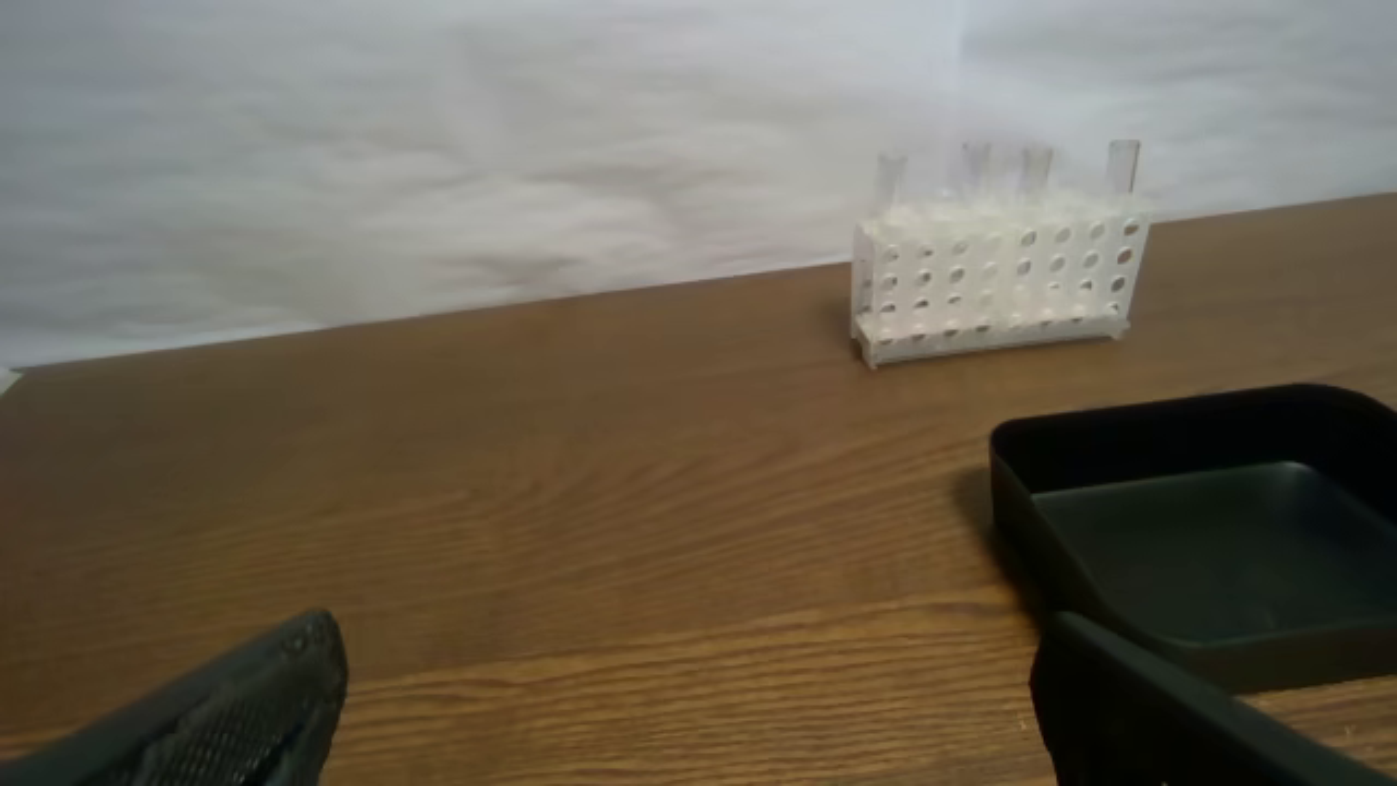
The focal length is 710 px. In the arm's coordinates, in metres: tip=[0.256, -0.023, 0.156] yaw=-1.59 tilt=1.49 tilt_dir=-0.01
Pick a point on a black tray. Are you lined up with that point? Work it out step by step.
Black tray: pixel (1195, 511)
Spot straight below the gripper: below the image
Error right in the image ≈ 0.221 m
Error up in the image ≈ 0.196 m
Image right, in the arm's axes = (cos(yaw), sin(yaw)) = (cos(-1.59), sin(-1.59)) = (-0.019, -1.000)
Image up, in the arm's axes = (-sin(yaw), cos(yaw)) = (1.000, -0.019)
Move = error right × image right + error up × image up = 0.221 × (-0.019, -1.000) + 0.196 × (1.000, -0.019) = (0.192, -0.225) m
Goal = tip + move = (0.256, -0.023) + (0.192, -0.225) = (0.448, -0.248) m
Length of the move = √(0.192² + (-0.225)²) = 0.296 m
Lined up (within 0.02 m)? 0.296 ≥ 0.02, so no
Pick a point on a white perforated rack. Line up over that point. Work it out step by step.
White perforated rack: pixel (992, 271)
Spot straight below the gripper: below the image
Error right in the image ≈ 0.174 m
Error up in the image ≈ 0.359 m
Image right, in the arm's axes = (cos(yaw), sin(yaw)) = (cos(-1.59), sin(-1.59)) = (-0.019, -1.000)
Image up, in the arm's axes = (-sin(yaw), cos(yaw)) = (1.000, -0.019)
Move = error right × image right + error up × image up = 0.174 × (-0.019, -1.000) + 0.359 × (1.000, -0.019) = (0.356, -0.181) m
Goal = tip + move = (0.256, -0.023) + (0.356, -0.181) = (0.612, -0.204) m
Length of the move = √(0.356² + (-0.181)²) = 0.399 m
Lined up before moving (within 0.02 m)? 0.399 ≥ 0.02, so no
